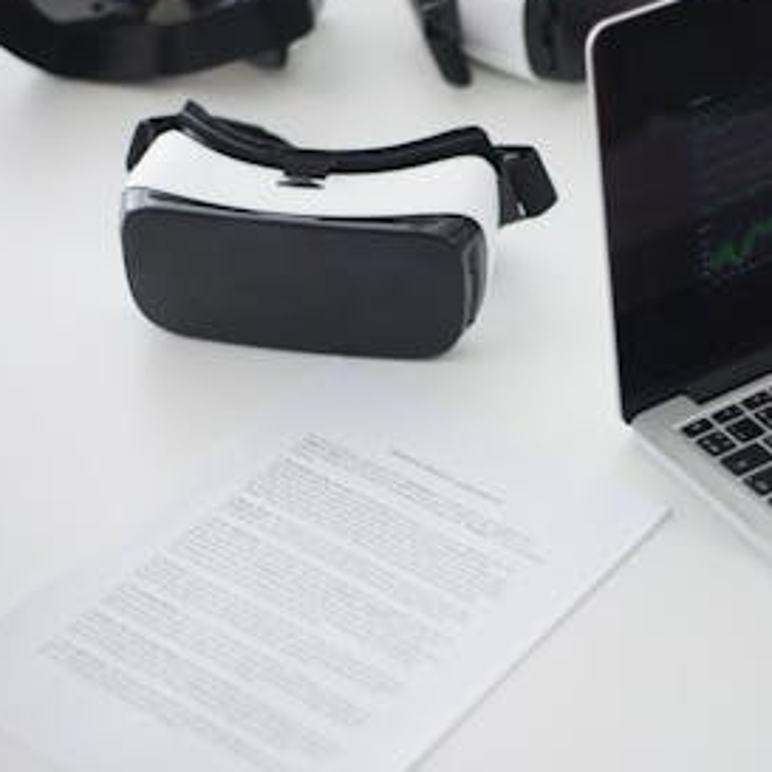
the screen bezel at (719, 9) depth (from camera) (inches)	49
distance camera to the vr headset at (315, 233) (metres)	1.34
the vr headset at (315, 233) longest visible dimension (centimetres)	23
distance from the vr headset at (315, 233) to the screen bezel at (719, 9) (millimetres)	253
